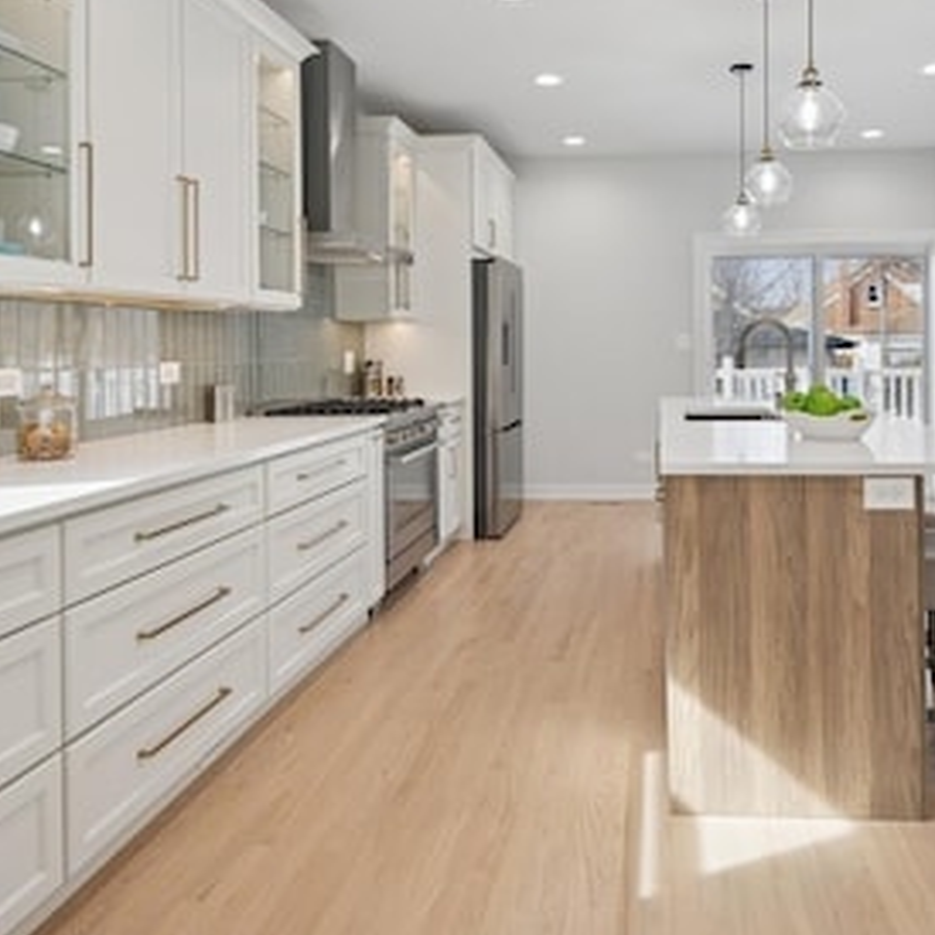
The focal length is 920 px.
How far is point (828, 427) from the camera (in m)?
2.549
